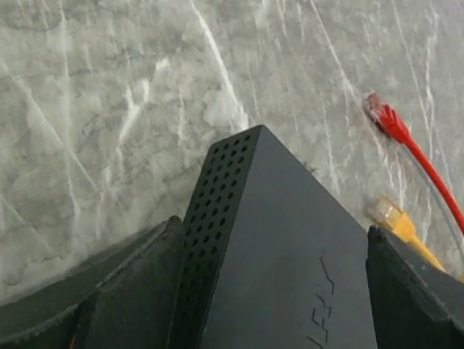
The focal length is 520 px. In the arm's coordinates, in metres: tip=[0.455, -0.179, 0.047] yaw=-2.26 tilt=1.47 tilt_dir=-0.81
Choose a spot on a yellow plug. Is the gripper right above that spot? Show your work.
Yellow plug: pixel (388, 215)
Where the gripper would land: (249, 241)
Error right in the image ≈ 0.124 m
Error up in the image ≈ 0.062 m
Image right, in the arm's axes = (cos(yaw), sin(yaw)) = (cos(-2.26), sin(-2.26)) = (-0.636, -0.772)
Image up, in the arm's axes = (-sin(yaw), cos(yaw)) = (0.772, -0.636)
Move = error right · image right + error up · image up = 0.124 · (-0.636, -0.772) + 0.062 · (0.772, -0.636) = (-0.031, -0.135) m
Target = tip + move = (0.455, -0.179) + (-0.031, -0.135) = (0.424, -0.314) m
Distance to move = √((-0.031)² + (-0.135)²) = 0.139 m
Lined up (within 0.02 m)? 0.139 ≥ 0.02, so no
